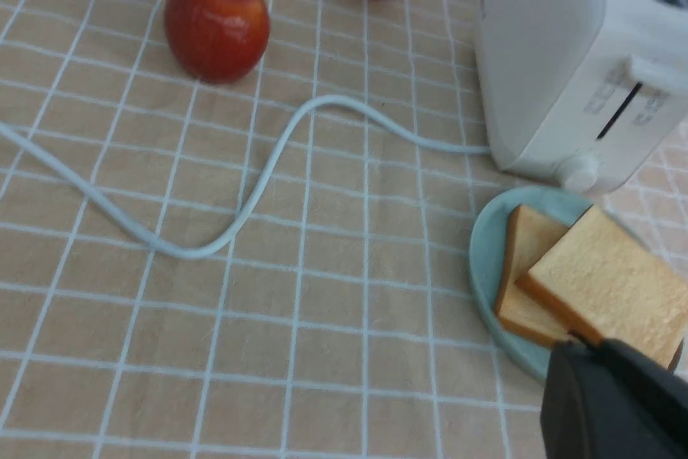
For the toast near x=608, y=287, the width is 11.3 centimeters.
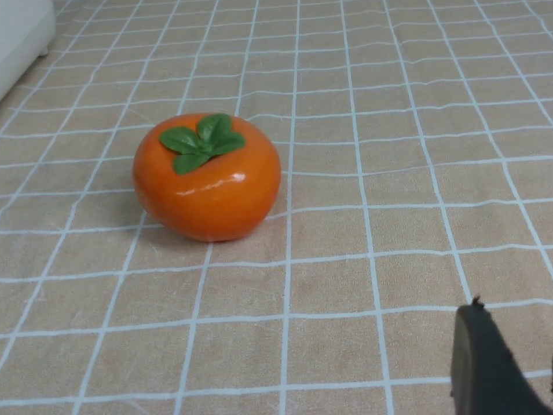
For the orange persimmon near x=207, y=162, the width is 8.3 centimeters.
